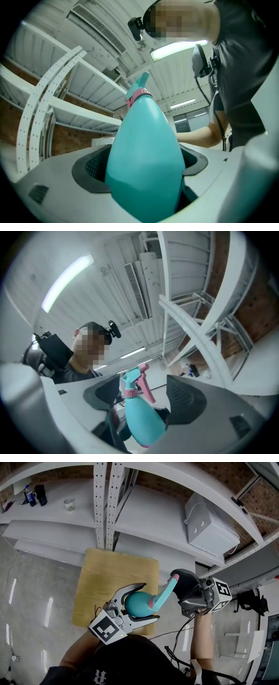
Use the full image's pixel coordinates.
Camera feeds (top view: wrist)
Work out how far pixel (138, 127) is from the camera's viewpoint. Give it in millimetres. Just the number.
75
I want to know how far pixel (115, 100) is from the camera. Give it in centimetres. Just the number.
102.6
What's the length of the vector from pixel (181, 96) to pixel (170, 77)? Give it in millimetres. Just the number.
1172
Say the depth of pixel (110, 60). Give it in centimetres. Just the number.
98.1
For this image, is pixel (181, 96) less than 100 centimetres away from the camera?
No
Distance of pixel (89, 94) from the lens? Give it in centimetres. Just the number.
79.2
